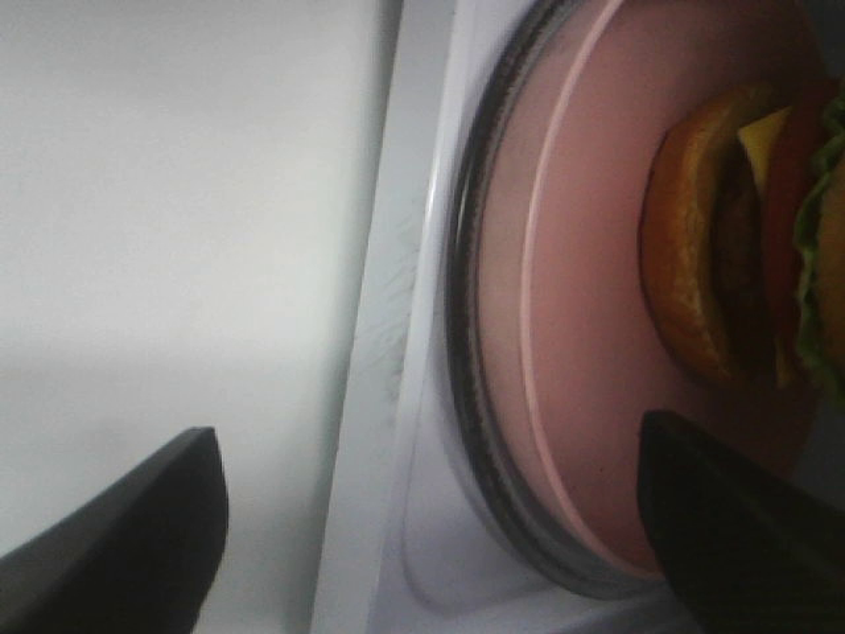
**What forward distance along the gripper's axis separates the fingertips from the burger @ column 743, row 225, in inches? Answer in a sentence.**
Along the tool axis, the burger @ column 743, row 225 sits beyond the tool tip by 4.0in.

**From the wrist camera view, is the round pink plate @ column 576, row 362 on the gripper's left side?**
No

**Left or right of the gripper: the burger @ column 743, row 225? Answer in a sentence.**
The burger @ column 743, row 225 is positioned to the gripper's right.

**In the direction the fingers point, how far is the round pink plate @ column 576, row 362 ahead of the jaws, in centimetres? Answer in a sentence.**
Looking down the gripper's axis, the fingertips are behind the round pink plate @ column 576, row 362 by 10.4cm.

